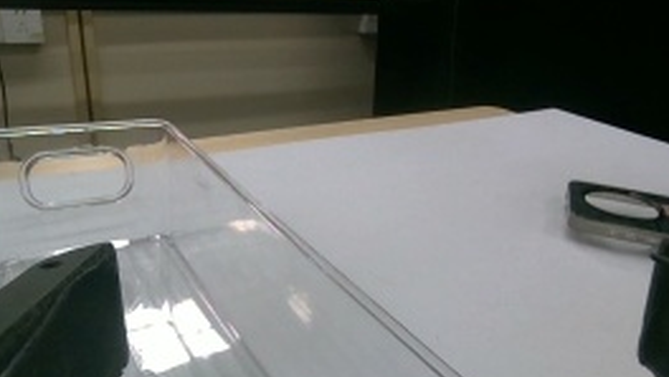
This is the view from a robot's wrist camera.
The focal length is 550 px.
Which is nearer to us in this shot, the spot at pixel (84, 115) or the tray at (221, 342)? The tray at (221, 342)
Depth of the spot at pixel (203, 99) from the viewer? About 172.9 centimeters
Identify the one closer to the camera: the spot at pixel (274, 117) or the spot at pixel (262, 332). The spot at pixel (262, 332)
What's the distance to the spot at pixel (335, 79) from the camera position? About 204.4 centimeters
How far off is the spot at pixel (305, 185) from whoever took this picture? About 43.5 centimeters
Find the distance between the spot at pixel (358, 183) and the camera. About 44.8 centimeters
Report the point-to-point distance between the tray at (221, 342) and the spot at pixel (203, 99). About 156.0 centimeters
